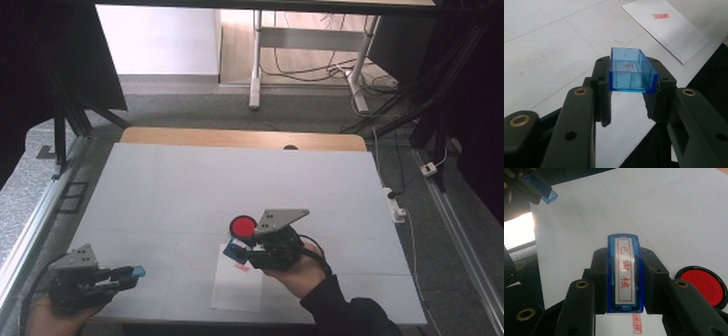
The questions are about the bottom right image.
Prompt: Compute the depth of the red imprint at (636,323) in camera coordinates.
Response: about 20.4 cm

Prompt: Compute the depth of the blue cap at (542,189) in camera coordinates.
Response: about 24.4 cm

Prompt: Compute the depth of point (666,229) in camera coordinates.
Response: about 30.3 cm

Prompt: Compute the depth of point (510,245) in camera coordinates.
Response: about 122.2 cm

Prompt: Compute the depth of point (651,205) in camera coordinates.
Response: about 34.9 cm

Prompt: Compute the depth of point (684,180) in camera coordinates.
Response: about 40.0 cm

